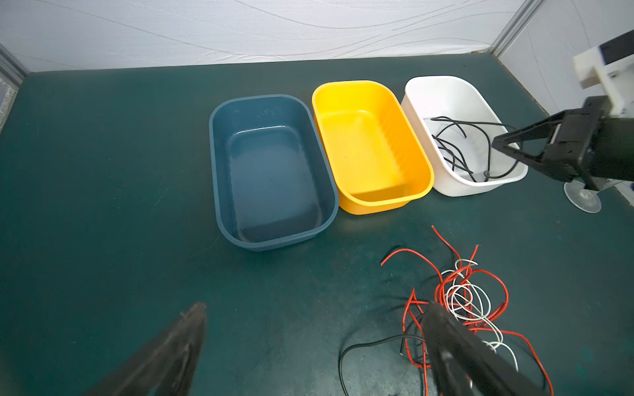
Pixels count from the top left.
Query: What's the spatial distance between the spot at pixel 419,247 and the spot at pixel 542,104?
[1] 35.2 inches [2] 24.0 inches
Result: [2] 24.0 inches
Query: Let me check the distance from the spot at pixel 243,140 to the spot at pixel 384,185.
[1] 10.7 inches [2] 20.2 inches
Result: [1] 10.7 inches
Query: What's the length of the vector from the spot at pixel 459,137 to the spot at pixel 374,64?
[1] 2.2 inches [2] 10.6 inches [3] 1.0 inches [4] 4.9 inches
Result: [2] 10.6 inches
